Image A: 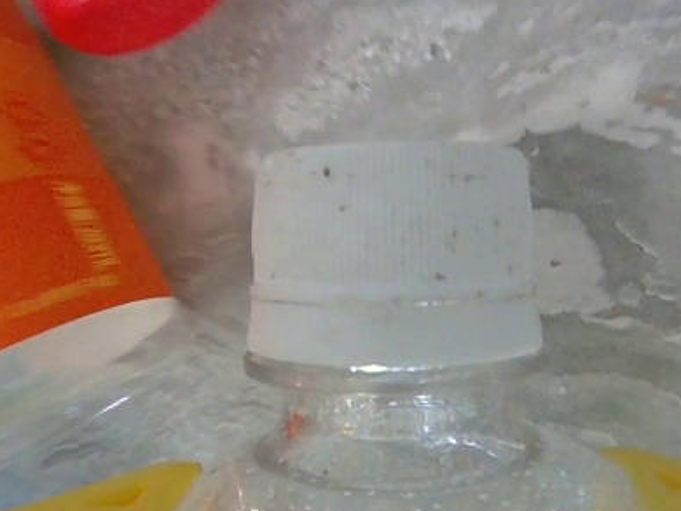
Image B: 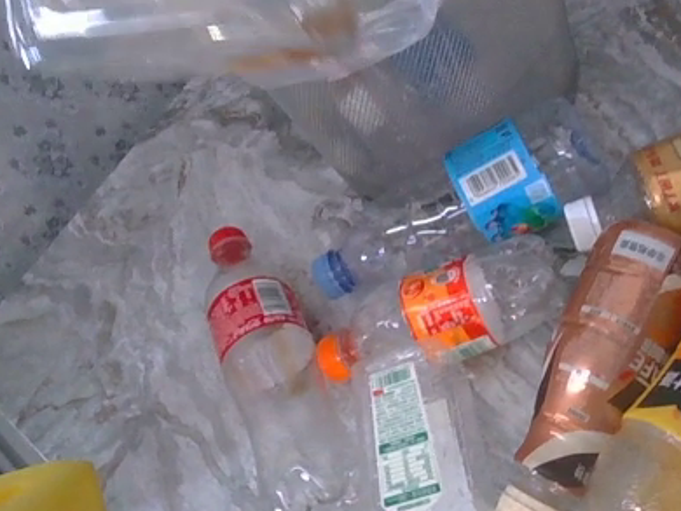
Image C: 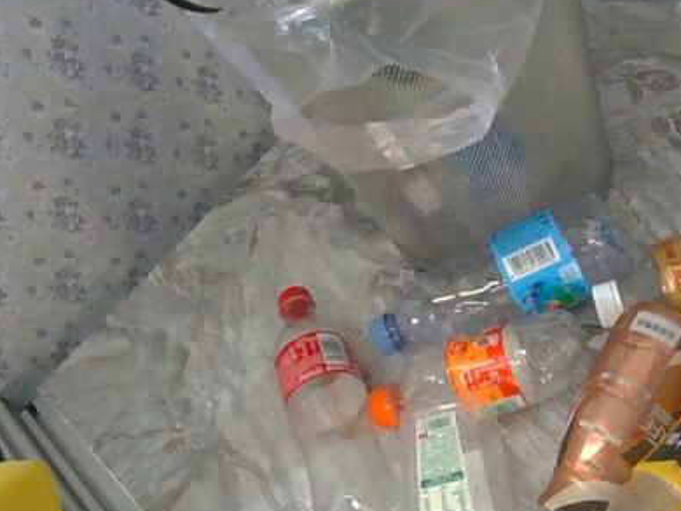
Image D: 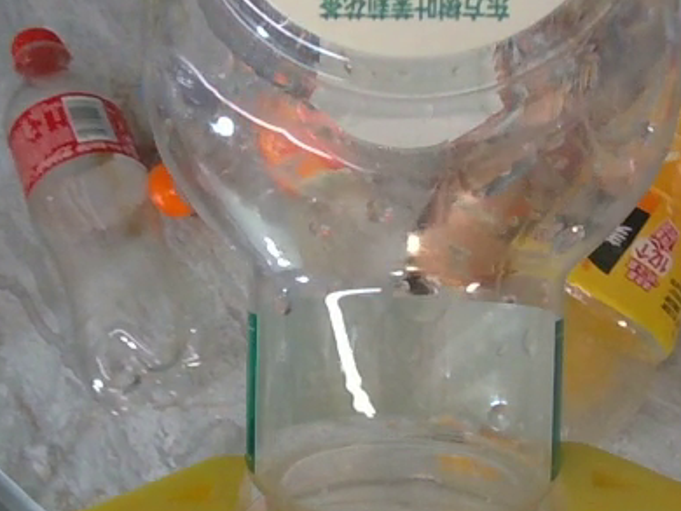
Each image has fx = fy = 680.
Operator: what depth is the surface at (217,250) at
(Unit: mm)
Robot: 363
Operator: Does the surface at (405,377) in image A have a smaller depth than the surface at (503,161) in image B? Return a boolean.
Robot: True
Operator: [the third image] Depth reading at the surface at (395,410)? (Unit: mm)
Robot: 483
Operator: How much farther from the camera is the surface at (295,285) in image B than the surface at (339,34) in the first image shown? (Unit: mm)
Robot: 389
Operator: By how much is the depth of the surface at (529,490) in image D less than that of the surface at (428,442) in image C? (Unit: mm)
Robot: 337
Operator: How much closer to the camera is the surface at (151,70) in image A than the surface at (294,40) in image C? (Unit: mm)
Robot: 223
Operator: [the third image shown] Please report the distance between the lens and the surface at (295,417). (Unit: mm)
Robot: 491
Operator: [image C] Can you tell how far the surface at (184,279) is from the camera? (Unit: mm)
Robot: 770
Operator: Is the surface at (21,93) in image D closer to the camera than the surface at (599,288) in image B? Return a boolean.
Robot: False
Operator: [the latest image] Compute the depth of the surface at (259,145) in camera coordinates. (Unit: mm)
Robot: 84
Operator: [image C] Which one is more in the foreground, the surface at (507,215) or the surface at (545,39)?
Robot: surface at (545,39)
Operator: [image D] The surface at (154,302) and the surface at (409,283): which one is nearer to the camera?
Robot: surface at (409,283)
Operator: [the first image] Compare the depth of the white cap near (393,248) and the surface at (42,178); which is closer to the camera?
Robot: white cap near (393,248)
